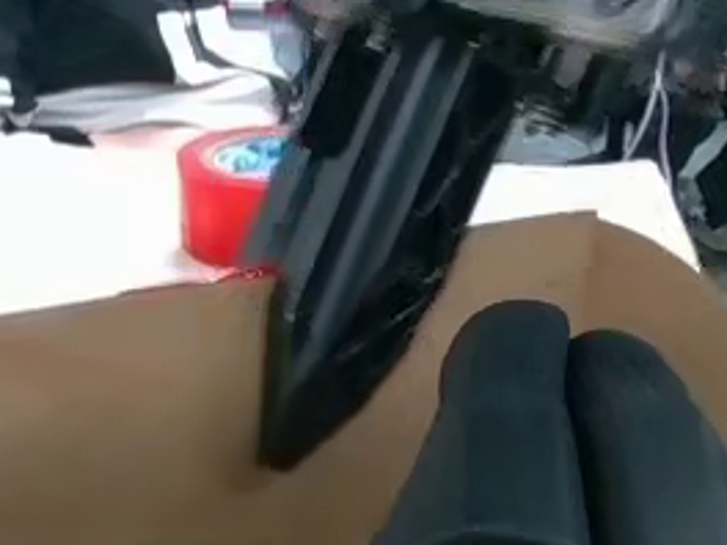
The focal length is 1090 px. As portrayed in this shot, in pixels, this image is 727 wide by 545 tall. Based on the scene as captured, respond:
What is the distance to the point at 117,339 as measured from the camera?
0.627 ft

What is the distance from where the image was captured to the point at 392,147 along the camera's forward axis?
0.571 feet

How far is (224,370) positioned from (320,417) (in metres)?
0.02

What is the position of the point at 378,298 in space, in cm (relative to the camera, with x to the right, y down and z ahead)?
(0.3, 0.5, 18.4)

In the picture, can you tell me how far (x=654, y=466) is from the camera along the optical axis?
6.8cm

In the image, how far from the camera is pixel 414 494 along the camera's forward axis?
0.07 meters

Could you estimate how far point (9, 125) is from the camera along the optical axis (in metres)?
0.94

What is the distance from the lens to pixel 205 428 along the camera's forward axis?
0.20 metres

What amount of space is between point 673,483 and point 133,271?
526mm

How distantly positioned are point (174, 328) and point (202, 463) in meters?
0.03

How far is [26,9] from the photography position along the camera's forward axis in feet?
3.07

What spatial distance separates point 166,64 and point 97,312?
0.81m

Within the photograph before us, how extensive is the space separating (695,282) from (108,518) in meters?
0.12

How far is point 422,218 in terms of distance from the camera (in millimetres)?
181

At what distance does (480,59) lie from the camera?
0.17 meters

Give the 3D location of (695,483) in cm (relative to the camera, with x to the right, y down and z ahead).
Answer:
(2.1, 1.3, 6.7)

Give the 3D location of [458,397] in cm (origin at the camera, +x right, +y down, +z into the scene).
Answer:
(0.7, 0.9, 8.1)
